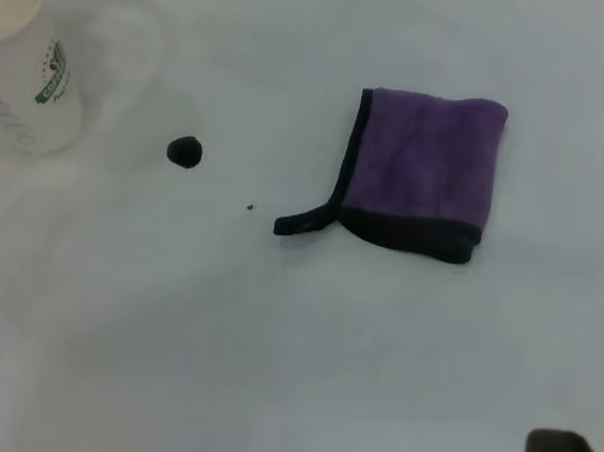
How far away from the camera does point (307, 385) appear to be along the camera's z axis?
52.2 centimetres

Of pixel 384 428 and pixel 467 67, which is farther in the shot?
pixel 467 67

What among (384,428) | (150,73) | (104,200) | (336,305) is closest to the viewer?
(384,428)

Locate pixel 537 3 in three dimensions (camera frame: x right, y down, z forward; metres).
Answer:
(0.185, -0.175, 0.682)

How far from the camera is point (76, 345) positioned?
1.844ft

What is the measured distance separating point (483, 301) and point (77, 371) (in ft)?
0.84

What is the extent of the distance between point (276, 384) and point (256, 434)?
0.108 feet

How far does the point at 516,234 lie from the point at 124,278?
26.1 cm

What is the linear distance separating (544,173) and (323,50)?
20.4cm

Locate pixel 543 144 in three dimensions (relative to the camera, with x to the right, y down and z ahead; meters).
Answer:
(0.168, -0.057, 0.602)

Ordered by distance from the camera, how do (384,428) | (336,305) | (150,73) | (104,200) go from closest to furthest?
(384,428)
(336,305)
(104,200)
(150,73)

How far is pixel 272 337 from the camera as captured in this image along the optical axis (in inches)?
21.47

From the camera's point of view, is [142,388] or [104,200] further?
[104,200]

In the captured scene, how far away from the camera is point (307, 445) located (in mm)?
501

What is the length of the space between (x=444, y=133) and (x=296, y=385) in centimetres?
20.6

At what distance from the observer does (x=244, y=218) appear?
23.67 inches

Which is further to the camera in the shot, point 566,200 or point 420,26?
point 420,26

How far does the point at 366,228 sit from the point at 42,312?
0.721 feet

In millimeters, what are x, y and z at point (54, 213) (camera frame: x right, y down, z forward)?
(-174, -9, 628)

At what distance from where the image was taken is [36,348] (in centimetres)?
56.5

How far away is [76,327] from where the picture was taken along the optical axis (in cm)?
57.0

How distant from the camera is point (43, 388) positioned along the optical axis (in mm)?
547

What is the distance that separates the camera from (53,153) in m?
0.66
